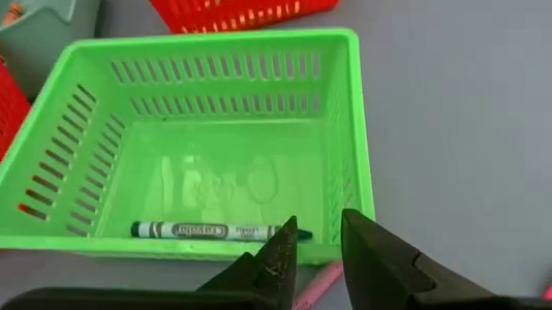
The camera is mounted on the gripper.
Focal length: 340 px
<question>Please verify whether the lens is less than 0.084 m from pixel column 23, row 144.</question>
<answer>No</answer>
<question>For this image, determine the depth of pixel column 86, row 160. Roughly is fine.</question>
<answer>Approximately 0.18 m</answer>
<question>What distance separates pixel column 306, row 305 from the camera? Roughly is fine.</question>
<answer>Approximately 0.14 m</answer>
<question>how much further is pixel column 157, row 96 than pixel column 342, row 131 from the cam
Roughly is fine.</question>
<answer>Approximately 0.05 m</answer>
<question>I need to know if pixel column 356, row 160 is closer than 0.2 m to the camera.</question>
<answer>Yes</answer>
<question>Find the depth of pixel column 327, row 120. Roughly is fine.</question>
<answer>Approximately 0.20 m</answer>
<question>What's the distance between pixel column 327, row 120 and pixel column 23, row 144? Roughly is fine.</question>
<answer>Approximately 0.15 m</answer>
